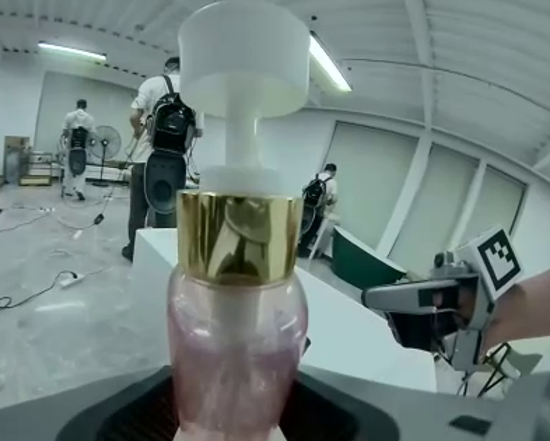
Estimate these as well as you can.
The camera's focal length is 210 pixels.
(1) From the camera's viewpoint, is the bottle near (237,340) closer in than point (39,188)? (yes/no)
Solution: yes
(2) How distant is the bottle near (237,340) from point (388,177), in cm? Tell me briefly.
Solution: Measured point to point, point (388,177) and the bottle near (237,340) are 417.9 cm apart.
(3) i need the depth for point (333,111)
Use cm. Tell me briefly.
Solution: The z-distance from the camera to point (333,111) is 420.2 cm.
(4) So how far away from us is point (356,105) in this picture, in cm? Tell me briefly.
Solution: The z-distance from the camera to point (356,105) is 380.0 cm.
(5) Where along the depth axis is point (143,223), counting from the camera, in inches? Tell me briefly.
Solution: Measured from the camera, point (143,223) is 65.0 in away.
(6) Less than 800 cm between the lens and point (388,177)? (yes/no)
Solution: yes
